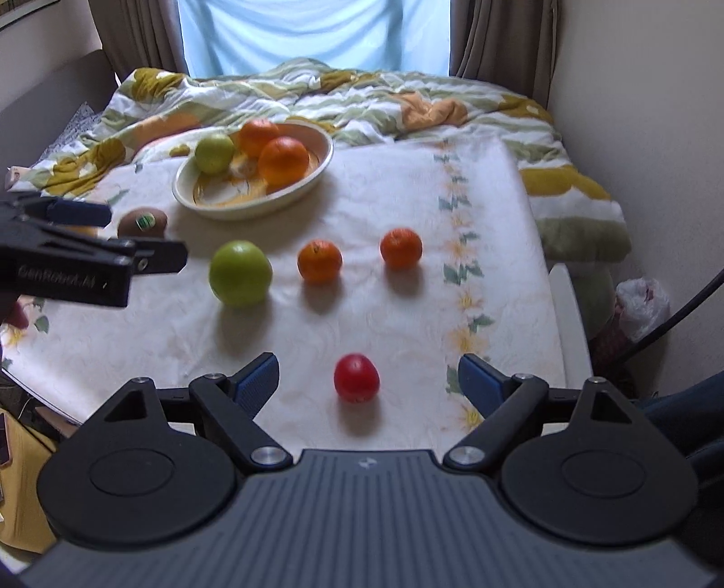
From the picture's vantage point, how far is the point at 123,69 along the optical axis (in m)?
1.138

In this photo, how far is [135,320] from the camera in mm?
262

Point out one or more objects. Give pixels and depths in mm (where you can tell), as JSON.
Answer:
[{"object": "rumpled striped quilt", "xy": [362, 100]}, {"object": "large green apple", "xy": [240, 272], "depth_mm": 242}, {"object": "red fruit", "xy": [356, 378], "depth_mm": 208}, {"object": "kiwi", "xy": [143, 222], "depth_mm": 299}, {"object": "white bowl", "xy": [312, 179], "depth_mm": 329}, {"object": "small green apple", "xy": [214, 153], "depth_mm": 363}]

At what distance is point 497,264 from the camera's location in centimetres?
28.8

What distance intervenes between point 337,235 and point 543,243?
363 mm

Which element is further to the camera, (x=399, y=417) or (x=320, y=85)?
(x=320, y=85)

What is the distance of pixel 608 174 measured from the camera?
2.484ft

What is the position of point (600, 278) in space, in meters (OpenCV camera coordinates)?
(0.451, 0.001, 0.536)

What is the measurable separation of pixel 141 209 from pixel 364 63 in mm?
1415

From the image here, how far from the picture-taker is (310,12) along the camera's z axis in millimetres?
1164

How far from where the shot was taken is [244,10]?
114.3 cm

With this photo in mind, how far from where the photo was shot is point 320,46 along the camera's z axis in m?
1.296

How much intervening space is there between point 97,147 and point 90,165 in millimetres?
71

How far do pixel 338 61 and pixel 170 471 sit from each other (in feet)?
5.501

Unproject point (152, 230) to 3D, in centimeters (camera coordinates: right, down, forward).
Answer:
(-22.7, -5.1, 30.6)

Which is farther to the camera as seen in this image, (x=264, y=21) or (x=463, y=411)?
(x=264, y=21)

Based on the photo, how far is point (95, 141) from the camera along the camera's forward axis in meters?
0.848

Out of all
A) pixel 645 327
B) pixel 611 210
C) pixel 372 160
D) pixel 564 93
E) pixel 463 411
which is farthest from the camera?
pixel 564 93
